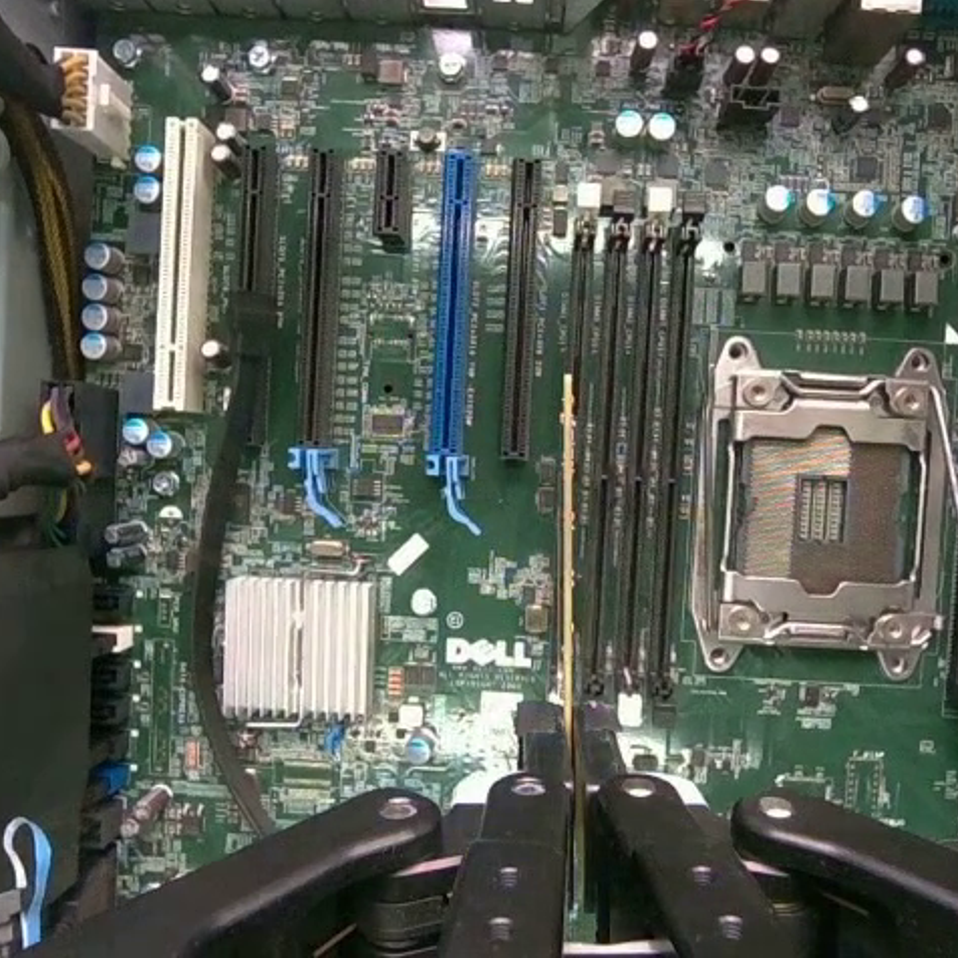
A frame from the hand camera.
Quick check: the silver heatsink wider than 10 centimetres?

No

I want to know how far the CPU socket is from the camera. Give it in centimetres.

24.3 centimetres

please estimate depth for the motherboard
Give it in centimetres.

24.8 centimetres

